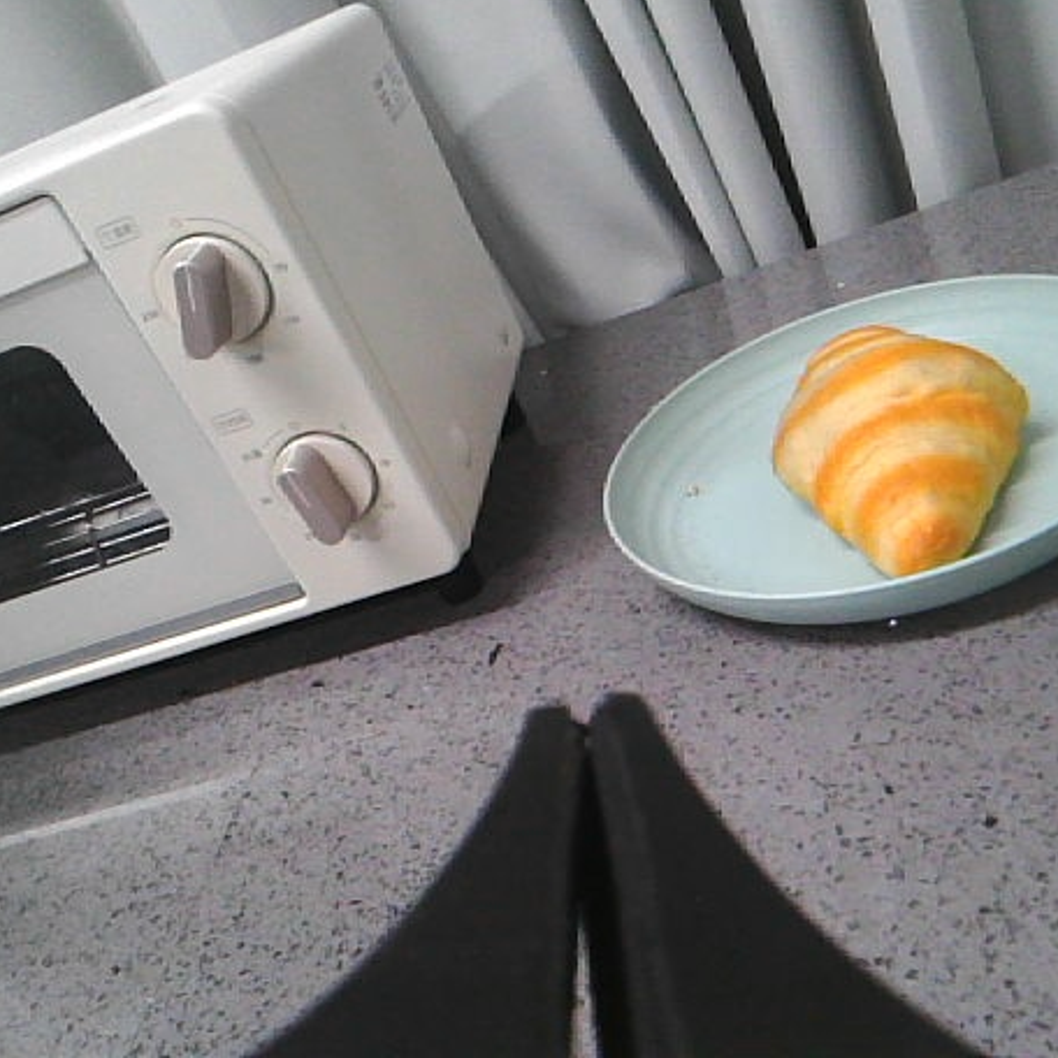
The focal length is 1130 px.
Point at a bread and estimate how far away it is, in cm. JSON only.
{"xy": [901, 425], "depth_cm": 35.3}
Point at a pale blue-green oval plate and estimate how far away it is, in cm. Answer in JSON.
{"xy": [701, 511], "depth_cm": 43.0}
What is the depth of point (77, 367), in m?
0.401
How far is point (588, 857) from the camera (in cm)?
8.8
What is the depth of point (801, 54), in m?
0.588
